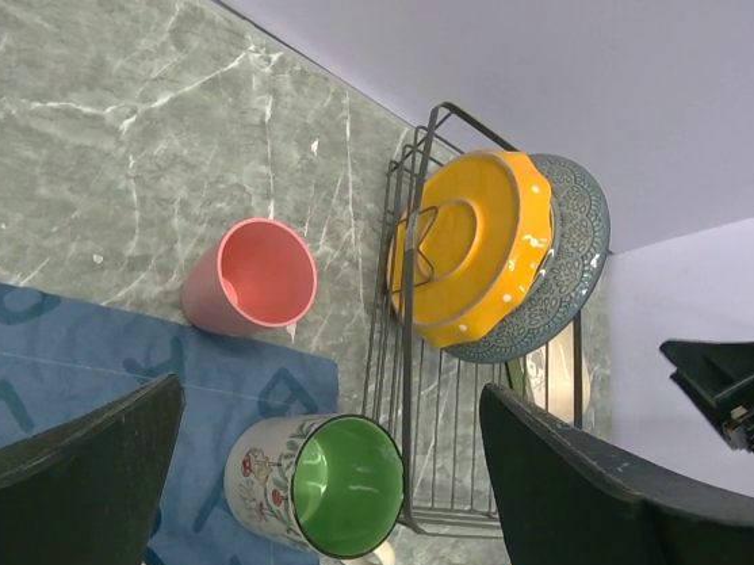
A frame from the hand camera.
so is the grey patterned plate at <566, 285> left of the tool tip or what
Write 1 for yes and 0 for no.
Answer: 0
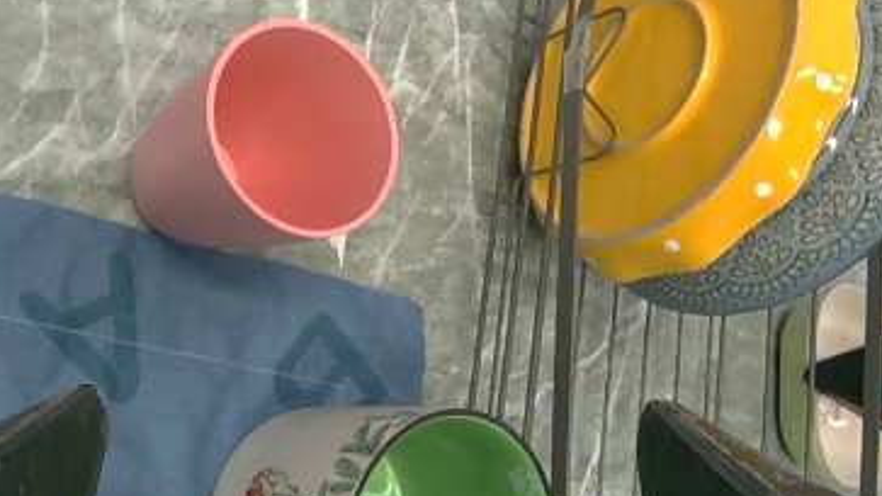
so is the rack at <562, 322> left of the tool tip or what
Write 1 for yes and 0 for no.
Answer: 0
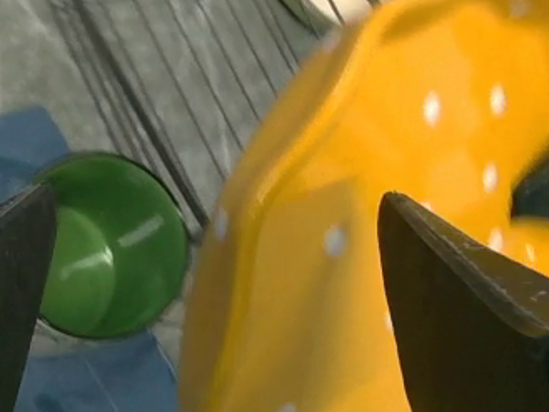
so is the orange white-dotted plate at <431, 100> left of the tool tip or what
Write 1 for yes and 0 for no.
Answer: 0
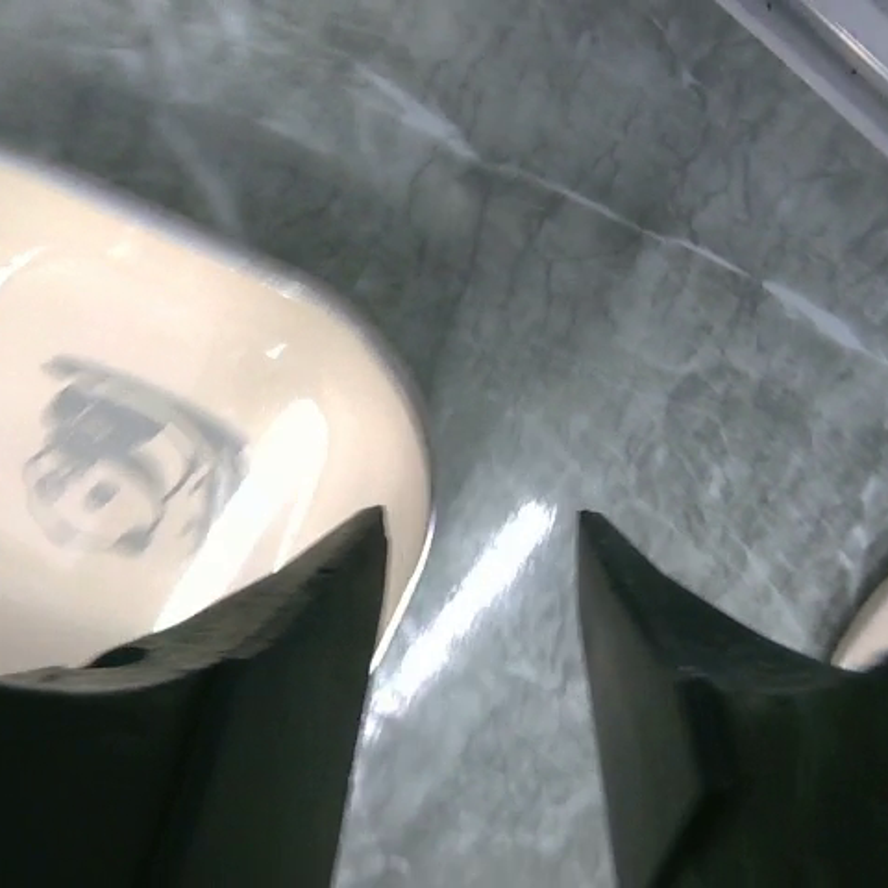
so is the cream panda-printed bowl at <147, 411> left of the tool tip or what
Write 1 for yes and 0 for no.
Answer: 1
